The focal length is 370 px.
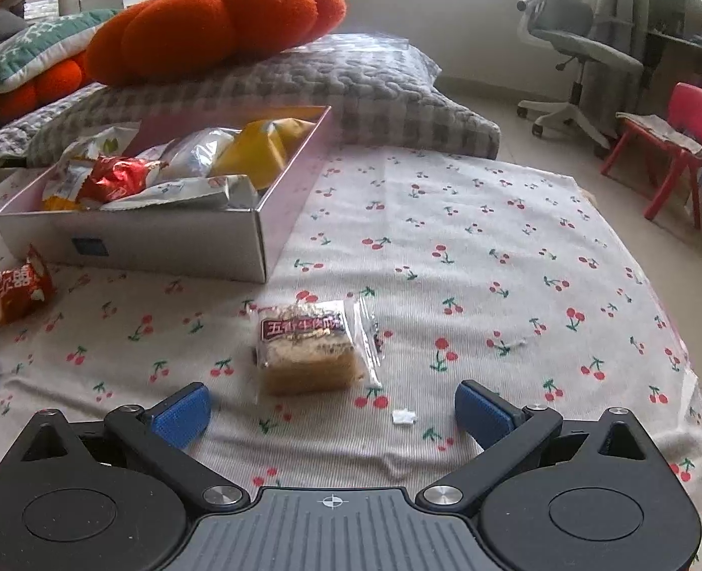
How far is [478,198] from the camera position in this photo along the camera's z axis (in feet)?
0.930

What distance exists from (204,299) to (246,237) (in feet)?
0.142

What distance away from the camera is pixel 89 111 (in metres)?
0.368

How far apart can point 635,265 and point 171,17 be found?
19.92 inches

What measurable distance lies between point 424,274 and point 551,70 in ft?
7.355

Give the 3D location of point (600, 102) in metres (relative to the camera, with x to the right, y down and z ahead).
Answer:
(1.272, -0.928, 1.429)

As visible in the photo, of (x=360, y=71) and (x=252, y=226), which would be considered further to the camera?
(x=360, y=71)

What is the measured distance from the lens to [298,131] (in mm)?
292

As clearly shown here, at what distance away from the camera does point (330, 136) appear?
329 mm

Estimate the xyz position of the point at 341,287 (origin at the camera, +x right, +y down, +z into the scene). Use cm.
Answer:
(-0.5, 0.1, 20.3)

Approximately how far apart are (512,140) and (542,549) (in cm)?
161.0

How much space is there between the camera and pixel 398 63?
0.420 meters

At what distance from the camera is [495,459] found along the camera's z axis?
0.068 metres

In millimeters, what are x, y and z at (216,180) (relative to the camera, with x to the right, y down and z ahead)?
(-72, -57, 188)

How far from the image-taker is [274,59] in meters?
0.403

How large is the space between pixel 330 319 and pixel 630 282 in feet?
0.713

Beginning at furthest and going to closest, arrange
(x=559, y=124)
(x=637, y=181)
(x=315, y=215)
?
(x=559, y=124) → (x=637, y=181) → (x=315, y=215)

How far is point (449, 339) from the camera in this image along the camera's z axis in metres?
0.177

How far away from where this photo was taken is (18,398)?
133 mm

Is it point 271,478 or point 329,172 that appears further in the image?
point 329,172

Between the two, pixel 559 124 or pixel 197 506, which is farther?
pixel 559 124

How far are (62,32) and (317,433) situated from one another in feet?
2.898

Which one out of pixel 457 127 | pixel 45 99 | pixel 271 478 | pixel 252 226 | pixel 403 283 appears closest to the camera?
pixel 271 478
